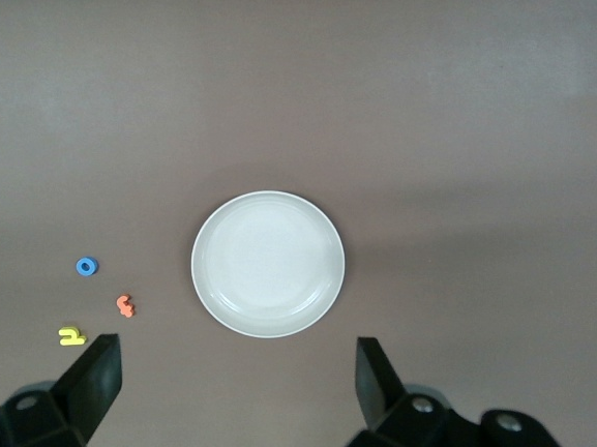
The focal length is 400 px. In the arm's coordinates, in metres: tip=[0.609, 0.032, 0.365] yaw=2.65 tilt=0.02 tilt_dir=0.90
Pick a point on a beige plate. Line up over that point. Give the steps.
Beige plate: at (268, 264)
Where the gripper would land: (258, 207)
Gap right in the picture: about 0.012 m
Gap up in the picture: about -0.079 m
Picture right, in the arm's axes = (cos(yaw), sin(yaw)) = (cos(2.65), sin(2.65)) = (-0.882, 0.472)
Picture up, in the arm's axes = (-sin(yaw), cos(yaw)) = (-0.472, -0.882)
Move = gap right * picture right + gap up * picture up = 0.012 * (-0.882, 0.472) + (-0.079) * (-0.472, -0.882) = (0.027, 0.075) m
Target = tip + move = (0.609, 0.032) + (0.027, 0.075) = (0.636, 0.107) m
Distance to move = sqrt(0.027^2 + 0.075^2) = 0.080 m
Lined up before the move (within 0.02 m)? 0.080 >= 0.02, so no
